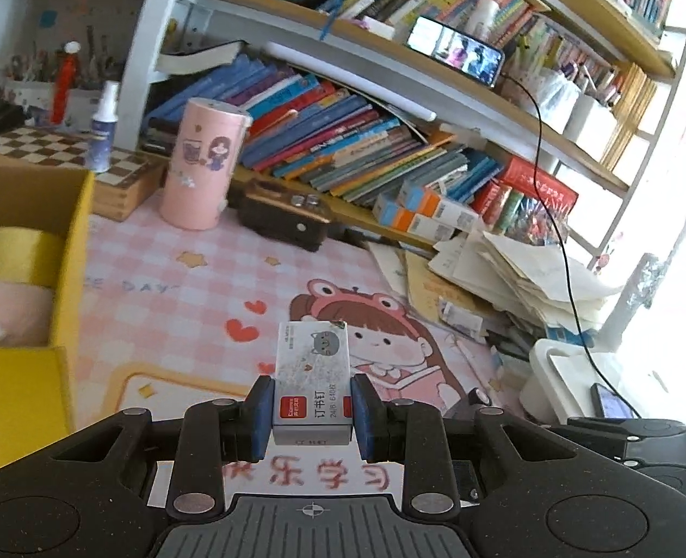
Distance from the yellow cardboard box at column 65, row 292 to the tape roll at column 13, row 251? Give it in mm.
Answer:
Measured point to point, the tape roll at column 13, row 251 and the yellow cardboard box at column 65, row 292 are 109 mm apart.
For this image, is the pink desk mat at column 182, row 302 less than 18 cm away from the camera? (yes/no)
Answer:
no
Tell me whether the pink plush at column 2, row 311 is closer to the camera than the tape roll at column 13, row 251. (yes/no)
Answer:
yes
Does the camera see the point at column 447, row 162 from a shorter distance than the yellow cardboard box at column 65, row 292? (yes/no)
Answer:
no
